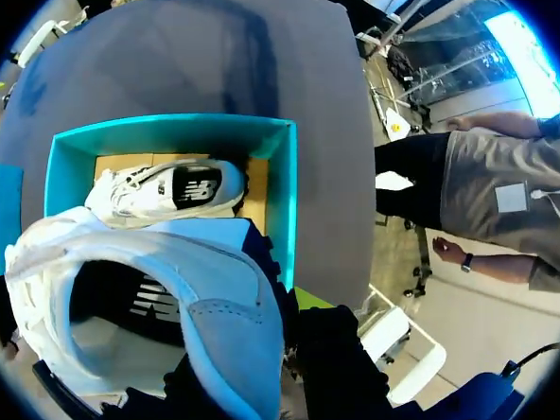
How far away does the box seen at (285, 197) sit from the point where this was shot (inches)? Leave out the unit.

9.1

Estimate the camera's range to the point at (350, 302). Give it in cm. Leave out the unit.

39.7

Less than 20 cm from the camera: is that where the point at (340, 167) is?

no

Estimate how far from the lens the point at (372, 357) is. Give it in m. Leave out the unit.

0.850

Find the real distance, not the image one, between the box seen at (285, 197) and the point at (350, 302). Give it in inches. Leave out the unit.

12.5

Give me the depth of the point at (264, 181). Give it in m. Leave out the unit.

0.344

